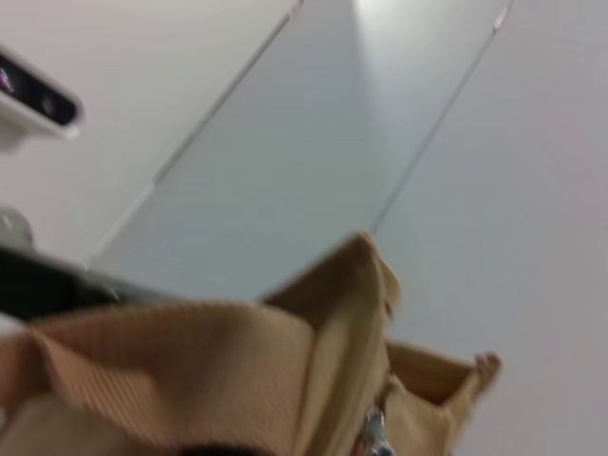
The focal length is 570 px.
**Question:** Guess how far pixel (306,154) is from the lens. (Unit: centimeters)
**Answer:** 83.0 cm.

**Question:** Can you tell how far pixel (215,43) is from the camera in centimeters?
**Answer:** 94.4 cm.

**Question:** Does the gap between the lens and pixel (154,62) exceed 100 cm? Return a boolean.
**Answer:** False

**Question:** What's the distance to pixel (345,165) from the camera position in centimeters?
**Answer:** 78.8 cm.

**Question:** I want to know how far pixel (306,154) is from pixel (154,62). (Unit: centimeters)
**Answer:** 27.1 cm.

